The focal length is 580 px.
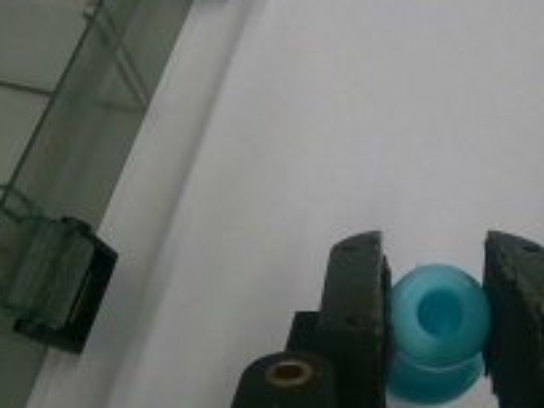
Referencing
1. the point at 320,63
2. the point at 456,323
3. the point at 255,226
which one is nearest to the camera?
the point at 456,323

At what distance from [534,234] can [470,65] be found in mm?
59

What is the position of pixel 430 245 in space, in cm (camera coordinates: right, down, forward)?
(4.4, 1.2, 15.8)

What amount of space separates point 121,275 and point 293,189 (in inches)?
2.04

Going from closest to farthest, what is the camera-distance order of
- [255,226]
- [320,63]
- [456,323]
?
[456,323]
[255,226]
[320,63]

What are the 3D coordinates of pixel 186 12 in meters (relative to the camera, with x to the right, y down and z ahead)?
(-0.026, -0.060, 0.195)

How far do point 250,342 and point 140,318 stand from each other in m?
0.030

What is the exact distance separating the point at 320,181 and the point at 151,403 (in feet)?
0.244

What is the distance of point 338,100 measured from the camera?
181mm

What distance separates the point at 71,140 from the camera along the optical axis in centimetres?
14.4

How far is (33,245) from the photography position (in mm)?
133

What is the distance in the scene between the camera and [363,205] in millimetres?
166

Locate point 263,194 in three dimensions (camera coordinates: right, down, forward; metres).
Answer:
(-0.002, -0.002, 0.170)

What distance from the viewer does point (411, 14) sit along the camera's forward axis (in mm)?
191

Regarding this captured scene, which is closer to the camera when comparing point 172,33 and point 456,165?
point 456,165

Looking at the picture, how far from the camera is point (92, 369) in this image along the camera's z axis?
0.156 metres

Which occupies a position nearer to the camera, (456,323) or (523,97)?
(456,323)

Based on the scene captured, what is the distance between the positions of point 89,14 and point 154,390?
0.091 meters

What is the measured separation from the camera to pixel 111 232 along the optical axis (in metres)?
0.171

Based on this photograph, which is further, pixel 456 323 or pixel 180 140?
pixel 180 140

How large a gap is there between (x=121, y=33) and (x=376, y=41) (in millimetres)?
77

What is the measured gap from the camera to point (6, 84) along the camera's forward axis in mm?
192

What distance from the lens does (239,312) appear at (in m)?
0.157
